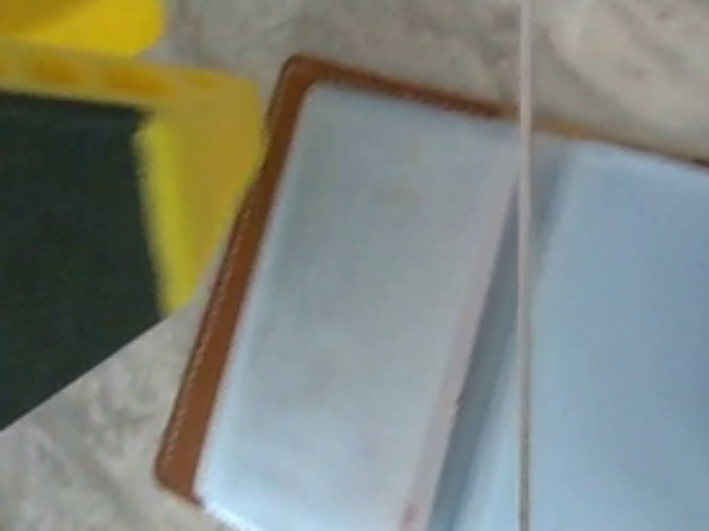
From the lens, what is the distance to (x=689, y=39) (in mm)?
184

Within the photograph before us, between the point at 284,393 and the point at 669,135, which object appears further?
the point at 284,393

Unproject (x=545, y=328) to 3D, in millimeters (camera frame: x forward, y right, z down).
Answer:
(180, 35, 11)

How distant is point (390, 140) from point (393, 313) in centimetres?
3.6

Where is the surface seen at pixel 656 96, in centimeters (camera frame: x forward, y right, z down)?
(18.7, 5.7, -3.2)

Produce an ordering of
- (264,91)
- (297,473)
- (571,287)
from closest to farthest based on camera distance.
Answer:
1. (571,287)
2. (297,473)
3. (264,91)

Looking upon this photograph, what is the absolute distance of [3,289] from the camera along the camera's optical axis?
0.497ft

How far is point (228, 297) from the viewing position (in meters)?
0.230

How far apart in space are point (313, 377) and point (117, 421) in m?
0.074

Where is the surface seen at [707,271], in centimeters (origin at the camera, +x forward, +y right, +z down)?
(16.4, 5.9, 0.1)

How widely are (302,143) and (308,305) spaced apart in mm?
35

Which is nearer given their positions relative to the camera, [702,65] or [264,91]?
[702,65]

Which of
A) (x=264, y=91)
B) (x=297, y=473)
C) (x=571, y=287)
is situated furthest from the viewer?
(x=264, y=91)

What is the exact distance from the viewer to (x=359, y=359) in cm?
20.4

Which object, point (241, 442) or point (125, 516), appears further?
point (125, 516)

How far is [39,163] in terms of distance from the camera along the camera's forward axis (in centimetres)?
14.5

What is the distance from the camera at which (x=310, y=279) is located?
0.700 ft

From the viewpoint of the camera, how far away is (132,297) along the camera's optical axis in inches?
6.46

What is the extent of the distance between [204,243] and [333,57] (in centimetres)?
7.9

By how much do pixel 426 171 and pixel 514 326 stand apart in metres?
0.036

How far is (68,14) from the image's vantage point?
0.698 feet

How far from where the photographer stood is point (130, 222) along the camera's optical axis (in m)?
0.157

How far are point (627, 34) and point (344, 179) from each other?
0.065 metres
